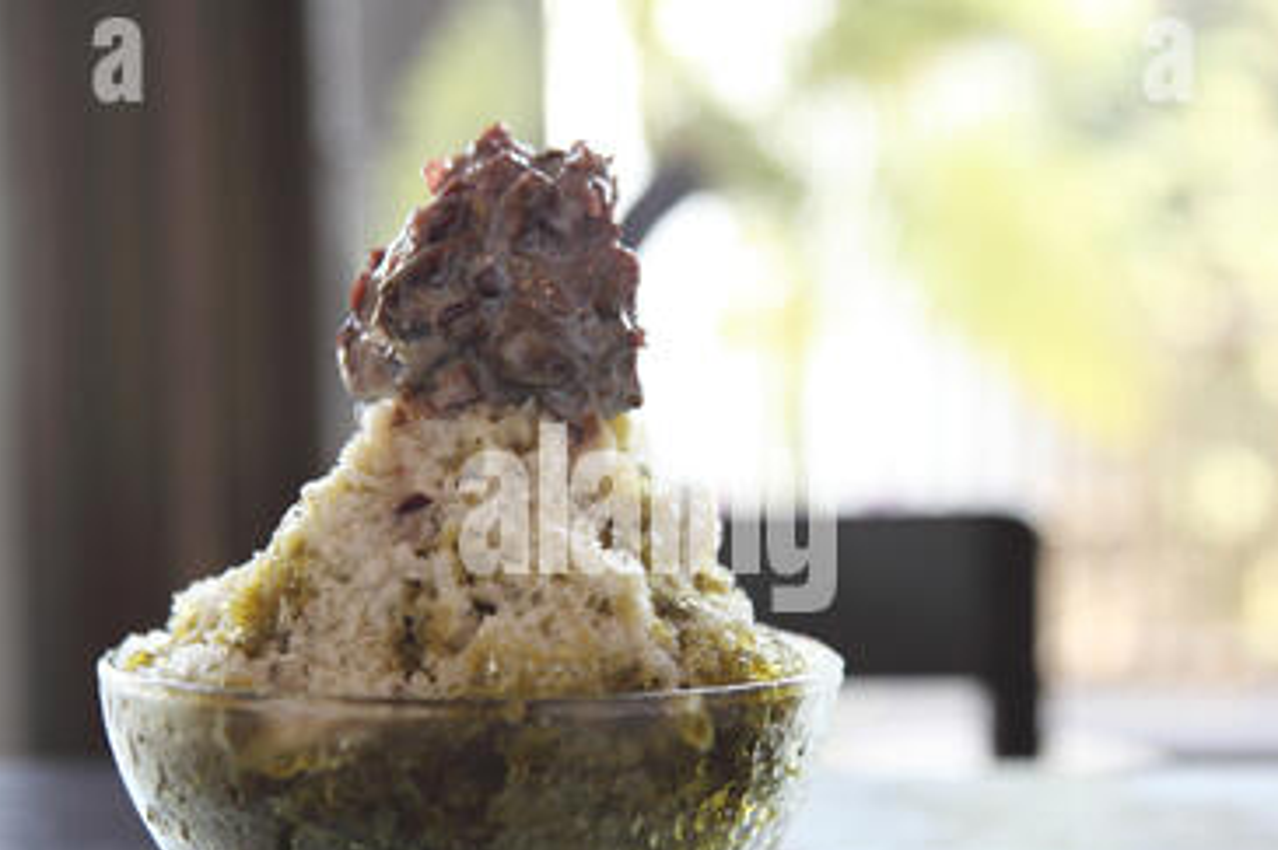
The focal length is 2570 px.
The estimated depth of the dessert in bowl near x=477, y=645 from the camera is 46 cm.
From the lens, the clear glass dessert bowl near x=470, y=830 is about 46 cm away.
